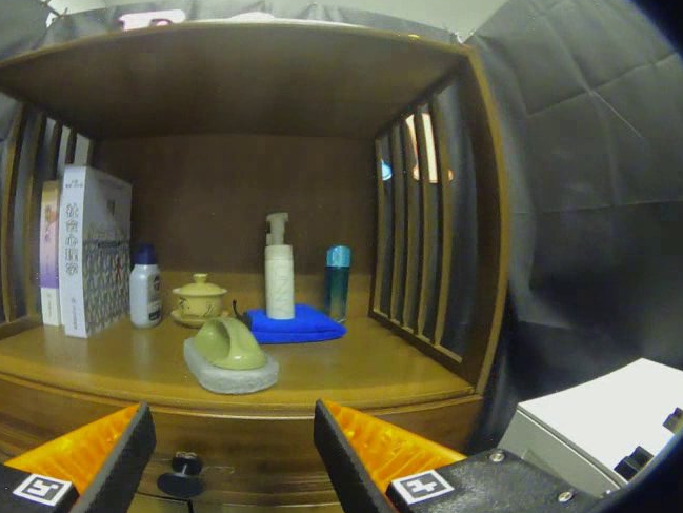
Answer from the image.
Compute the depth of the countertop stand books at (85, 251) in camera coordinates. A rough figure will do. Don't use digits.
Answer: thirty-four centimetres
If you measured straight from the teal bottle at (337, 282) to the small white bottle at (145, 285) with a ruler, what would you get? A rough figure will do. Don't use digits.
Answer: twenty-eight centimetres
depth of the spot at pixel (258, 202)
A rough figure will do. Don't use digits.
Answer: fifty-nine centimetres
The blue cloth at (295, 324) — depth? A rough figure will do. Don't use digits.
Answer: forty-six centimetres
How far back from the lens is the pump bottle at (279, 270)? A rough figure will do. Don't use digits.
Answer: fifty-two centimetres
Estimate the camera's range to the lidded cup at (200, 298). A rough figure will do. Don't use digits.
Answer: forty-five centimetres
